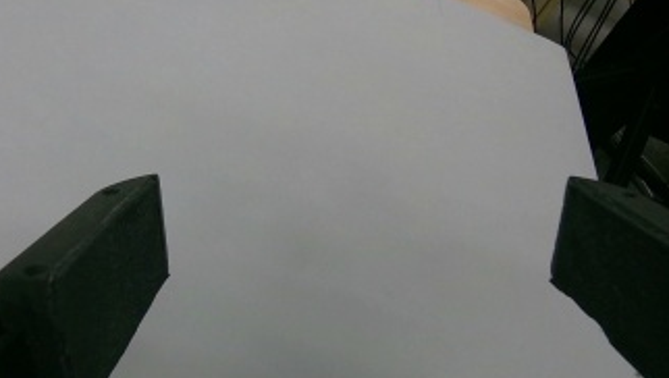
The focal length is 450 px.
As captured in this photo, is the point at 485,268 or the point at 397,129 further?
the point at 397,129

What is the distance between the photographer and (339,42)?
241mm

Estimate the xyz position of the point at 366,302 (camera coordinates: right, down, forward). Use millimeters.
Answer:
(11, 39, 160)

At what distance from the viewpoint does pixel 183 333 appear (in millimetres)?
135

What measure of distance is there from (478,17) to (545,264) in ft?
0.608

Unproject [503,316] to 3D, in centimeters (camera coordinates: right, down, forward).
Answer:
(6.3, 4.8, 17.4)

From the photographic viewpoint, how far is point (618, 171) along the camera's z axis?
1.050 meters

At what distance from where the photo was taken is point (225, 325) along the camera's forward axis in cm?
14.0

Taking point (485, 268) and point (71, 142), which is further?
point (485, 268)

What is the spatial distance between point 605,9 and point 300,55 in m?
1.503

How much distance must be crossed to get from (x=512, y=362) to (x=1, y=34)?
235 millimetres

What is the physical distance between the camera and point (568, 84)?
290mm

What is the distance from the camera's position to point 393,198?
0.191 metres

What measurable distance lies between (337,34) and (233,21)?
57 mm

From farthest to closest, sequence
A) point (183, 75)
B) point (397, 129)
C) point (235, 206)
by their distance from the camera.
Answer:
point (397, 129), point (183, 75), point (235, 206)

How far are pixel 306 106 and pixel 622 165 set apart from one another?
1.072m

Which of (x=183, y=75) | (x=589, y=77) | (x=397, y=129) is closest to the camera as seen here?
(x=183, y=75)

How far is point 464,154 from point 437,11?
0.124 metres

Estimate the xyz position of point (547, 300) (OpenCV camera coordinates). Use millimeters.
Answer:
(85, 44, 185)

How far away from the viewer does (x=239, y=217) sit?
163 mm

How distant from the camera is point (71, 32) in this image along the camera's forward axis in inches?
7.37

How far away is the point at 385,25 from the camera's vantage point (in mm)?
264
